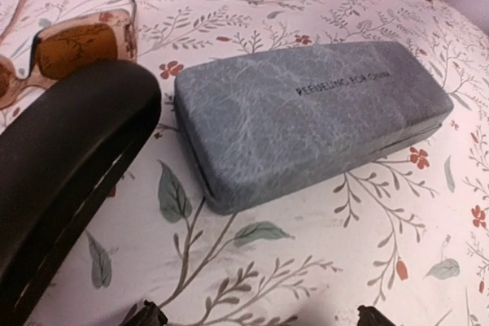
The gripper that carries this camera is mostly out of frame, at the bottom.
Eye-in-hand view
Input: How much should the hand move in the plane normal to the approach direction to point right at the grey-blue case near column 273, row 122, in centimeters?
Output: 0.6 cm right; 6.3 cm up
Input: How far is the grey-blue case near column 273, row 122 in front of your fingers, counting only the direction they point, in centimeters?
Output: 4.3 cm
